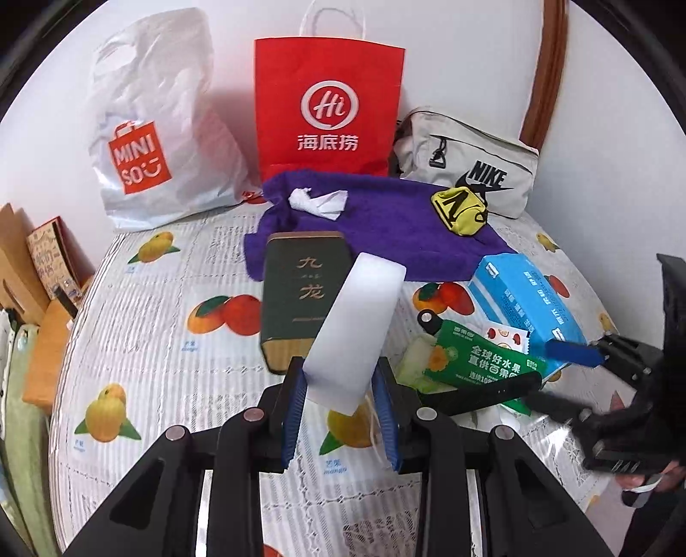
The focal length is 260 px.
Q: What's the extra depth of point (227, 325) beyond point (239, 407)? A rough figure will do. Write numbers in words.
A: five centimetres
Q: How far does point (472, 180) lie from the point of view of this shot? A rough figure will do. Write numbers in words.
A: forty-two centimetres
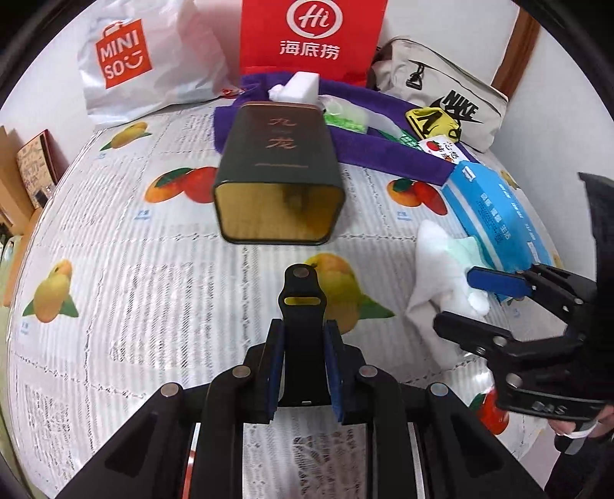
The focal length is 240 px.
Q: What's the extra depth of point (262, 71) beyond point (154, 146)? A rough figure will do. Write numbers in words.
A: seven centimetres
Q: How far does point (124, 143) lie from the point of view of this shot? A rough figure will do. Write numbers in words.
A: twenty-two centimetres
